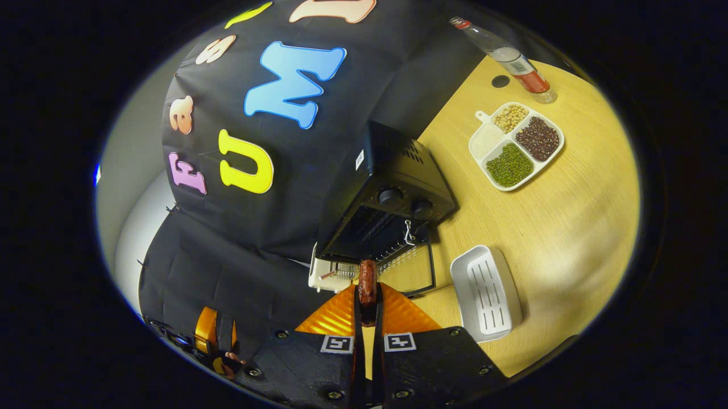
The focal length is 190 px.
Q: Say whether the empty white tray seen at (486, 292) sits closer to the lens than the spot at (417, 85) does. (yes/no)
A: Yes
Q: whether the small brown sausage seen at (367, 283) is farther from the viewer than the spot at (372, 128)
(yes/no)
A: No
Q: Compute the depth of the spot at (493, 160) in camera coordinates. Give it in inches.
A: Roughly 9 in
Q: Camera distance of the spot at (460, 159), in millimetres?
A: Roughly 322 mm
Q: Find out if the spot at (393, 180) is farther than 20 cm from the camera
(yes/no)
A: Yes
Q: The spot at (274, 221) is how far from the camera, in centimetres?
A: Roughly 84 cm
